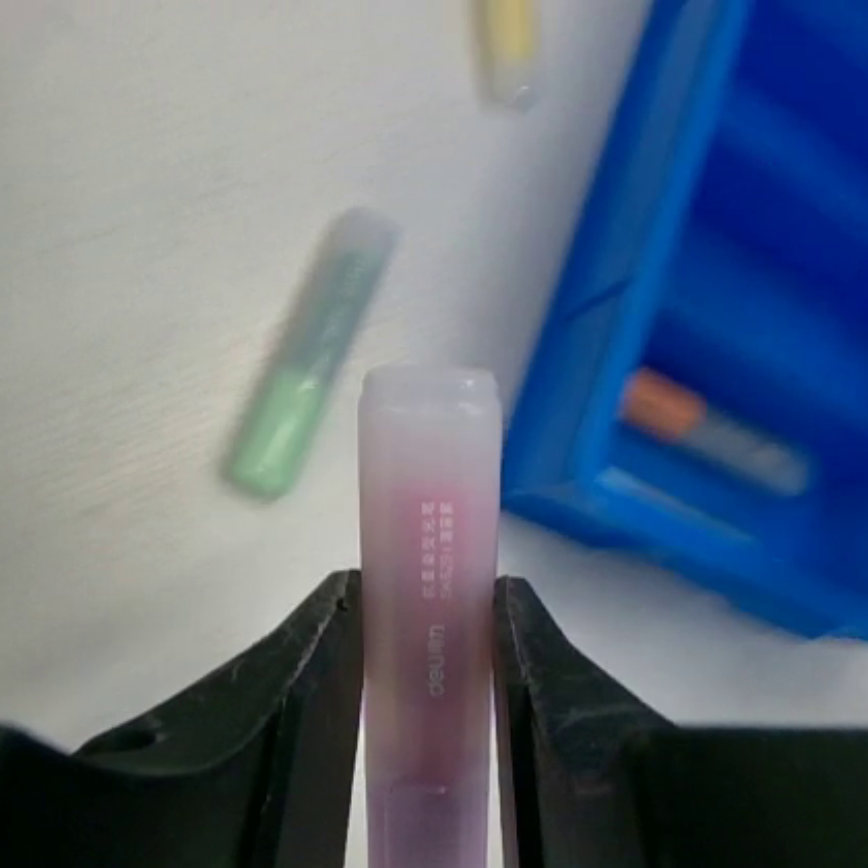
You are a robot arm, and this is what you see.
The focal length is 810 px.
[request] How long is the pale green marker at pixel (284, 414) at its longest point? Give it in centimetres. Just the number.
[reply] 12.4
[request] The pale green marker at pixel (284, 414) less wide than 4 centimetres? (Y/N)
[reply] Y
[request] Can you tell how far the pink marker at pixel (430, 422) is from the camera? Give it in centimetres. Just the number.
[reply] 12.8
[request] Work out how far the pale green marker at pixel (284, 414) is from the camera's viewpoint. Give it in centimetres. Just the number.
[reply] 30.8
